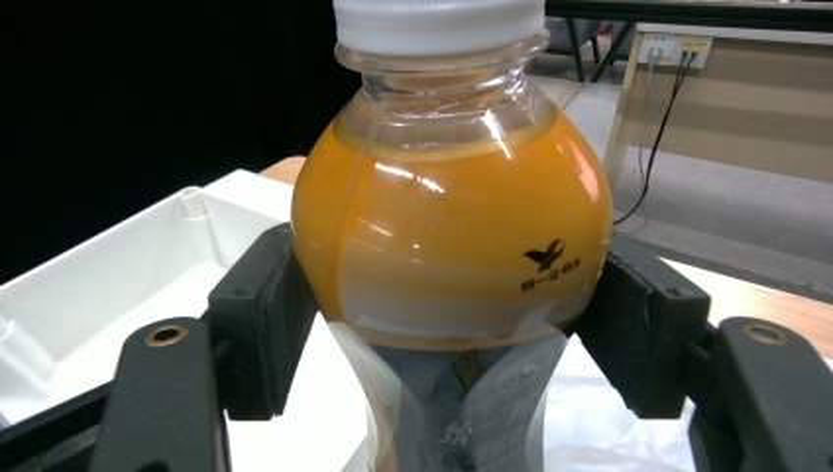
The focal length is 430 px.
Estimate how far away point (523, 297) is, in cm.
7.0
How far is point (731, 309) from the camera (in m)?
0.385
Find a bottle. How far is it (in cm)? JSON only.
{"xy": [452, 195], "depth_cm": 6.5}
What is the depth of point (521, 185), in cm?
6.6
